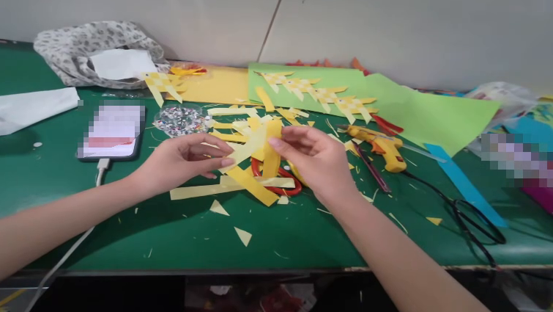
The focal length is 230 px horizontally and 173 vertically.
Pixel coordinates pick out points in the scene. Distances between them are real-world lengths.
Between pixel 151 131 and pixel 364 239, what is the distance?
0.339m

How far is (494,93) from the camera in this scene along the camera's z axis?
1.825 ft

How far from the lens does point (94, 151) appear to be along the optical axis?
28.4cm

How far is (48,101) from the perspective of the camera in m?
0.315

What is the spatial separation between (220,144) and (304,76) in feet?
1.431

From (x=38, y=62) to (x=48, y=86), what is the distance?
90 millimetres

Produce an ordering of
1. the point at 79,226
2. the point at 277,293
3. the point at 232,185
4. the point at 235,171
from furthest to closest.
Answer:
the point at 277,293
the point at 232,185
the point at 235,171
the point at 79,226

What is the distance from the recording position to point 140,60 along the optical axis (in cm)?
41.6

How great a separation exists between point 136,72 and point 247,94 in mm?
238

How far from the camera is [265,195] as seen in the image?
309 millimetres

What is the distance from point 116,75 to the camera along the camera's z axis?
0.355m

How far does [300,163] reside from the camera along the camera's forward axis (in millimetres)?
268

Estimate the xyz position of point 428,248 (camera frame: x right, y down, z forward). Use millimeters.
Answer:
(190, 154, 368)

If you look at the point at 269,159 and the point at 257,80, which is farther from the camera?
the point at 257,80

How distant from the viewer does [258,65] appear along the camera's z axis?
57.4 centimetres

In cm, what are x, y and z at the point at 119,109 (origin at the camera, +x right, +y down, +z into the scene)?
(-28.0, -10.7, 35.7)

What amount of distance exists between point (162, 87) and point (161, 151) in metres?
0.253

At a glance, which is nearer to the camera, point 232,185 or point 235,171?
point 235,171

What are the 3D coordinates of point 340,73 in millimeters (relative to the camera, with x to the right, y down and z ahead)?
(169, -289, 627)

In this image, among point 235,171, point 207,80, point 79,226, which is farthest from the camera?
point 207,80

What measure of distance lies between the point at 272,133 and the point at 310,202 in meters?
0.147

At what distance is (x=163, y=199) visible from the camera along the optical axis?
27.8 cm

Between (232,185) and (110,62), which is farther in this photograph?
(110,62)
